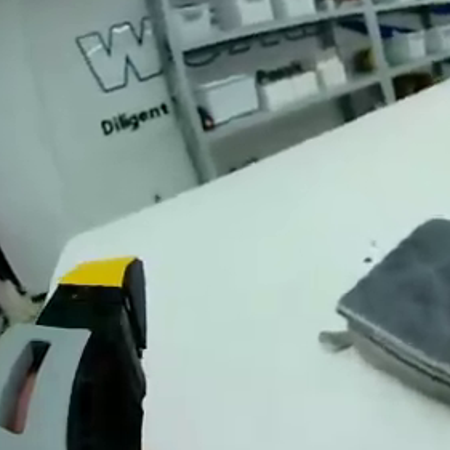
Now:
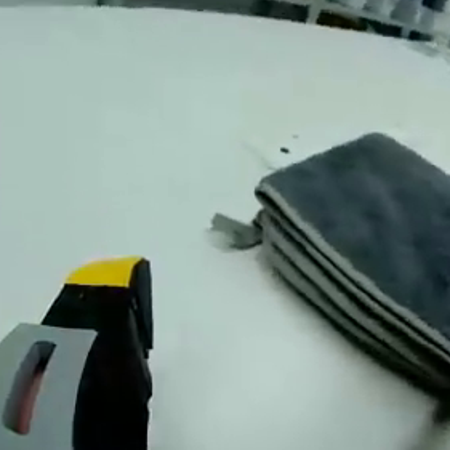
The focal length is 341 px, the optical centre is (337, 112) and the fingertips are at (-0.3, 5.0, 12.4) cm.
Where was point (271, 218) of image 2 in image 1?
[352, 326]
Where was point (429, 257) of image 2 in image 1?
out of view
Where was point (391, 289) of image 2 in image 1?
[436, 352]
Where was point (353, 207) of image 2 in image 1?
[405, 296]
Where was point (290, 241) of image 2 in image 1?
[367, 337]
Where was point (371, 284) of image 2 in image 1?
[421, 354]
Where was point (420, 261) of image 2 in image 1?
out of view
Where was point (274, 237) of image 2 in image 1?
[358, 337]
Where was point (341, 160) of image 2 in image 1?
[395, 261]
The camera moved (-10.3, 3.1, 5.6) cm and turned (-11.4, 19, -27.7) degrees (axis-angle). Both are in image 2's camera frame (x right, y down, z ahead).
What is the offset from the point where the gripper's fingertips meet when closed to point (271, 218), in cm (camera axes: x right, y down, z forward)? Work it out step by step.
Same point in image 1: (352, 326)
Lens distortion: too large to triangulate
Depth by eye ≈ 19.9 cm
Right of the camera ≈ -4.0 cm
Down from the camera ≈ 6.5 cm
From the fingertips = (right, down, depth) - fingertips = (-4.0, 6.5, 19.9) - (-0.3, 5.0, 12.4) = (-3.7, 1.5, 7.5) cm
Would closing now pinch that exact spot? no
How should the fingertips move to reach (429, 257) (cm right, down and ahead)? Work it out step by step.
Same point in image 1: out of view, so can't triangulate
Depth by eye ≈ 19.0 cm
Right of the camera ≈ 5.7 cm
Down from the camera ≈ 8.9 cm
From the fingertips = (right, down, depth) - fingertips = (5.7, 8.9, 19.0) - (-0.3, 5.0, 12.4) = (6.0, 3.9, 6.6) cm
Would closing now pinch that exact spot? no
